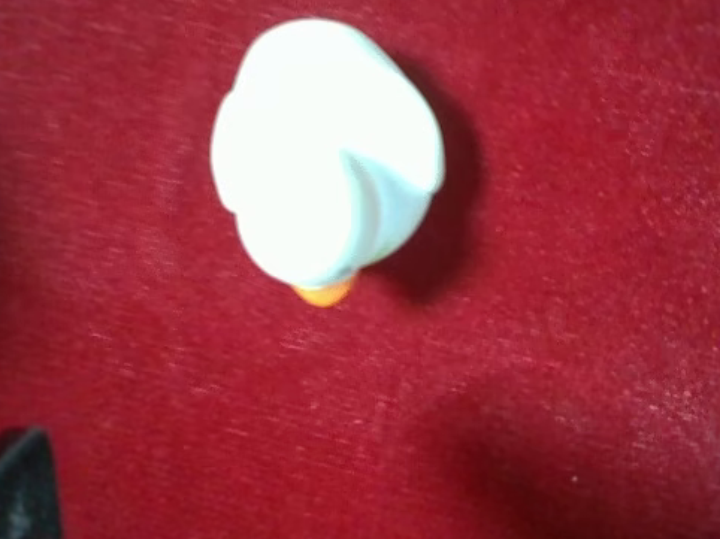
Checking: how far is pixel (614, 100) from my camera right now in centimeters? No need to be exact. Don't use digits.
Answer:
Nineteen centimetres.
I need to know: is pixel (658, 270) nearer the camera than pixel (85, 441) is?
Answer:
Yes.
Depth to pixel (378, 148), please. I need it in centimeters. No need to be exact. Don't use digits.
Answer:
Seventeen centimetres.
